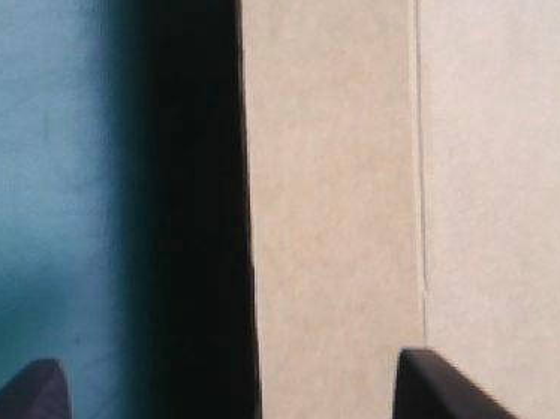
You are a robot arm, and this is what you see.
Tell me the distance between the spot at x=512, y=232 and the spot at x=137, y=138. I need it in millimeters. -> About 150 millimeters.
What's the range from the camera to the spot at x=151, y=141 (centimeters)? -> About 19.8 centimeters.
